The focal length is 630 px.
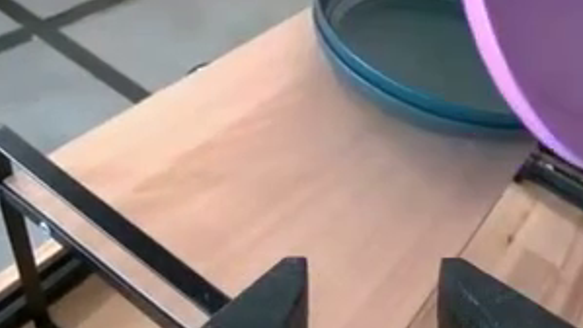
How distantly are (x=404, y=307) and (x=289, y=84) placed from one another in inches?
6.72

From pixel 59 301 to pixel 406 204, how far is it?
247mm

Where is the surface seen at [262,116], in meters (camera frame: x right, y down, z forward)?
(-0.017, -0.028, 0.381)

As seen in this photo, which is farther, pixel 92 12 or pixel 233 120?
pixel 92 12

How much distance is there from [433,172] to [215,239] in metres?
0.138

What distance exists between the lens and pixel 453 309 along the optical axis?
9.2 centimetres

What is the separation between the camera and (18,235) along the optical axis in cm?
35.1

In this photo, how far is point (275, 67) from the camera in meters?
0.419

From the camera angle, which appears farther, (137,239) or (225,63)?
(225,63)

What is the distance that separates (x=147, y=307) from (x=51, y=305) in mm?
181

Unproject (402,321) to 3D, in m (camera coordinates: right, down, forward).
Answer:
(0.052, 0.073, 0.292)

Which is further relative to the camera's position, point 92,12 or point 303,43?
point 92,12

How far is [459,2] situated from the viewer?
0.482m

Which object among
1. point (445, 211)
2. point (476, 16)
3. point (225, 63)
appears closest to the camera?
point (476, 16)

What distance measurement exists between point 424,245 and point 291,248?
0.234 feet

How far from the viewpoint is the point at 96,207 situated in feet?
0.882

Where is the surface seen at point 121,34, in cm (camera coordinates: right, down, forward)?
(-57.5, -44.1, 219.3)

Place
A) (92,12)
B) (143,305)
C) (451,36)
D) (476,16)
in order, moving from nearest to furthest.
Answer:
(476,16), (143,305), (451,36), (92,12)

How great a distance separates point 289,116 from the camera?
385 millimetres

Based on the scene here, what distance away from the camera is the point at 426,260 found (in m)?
0.321

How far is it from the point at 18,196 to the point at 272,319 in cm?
26.4

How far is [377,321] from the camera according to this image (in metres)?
0.289

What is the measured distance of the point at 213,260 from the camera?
0.300 meters
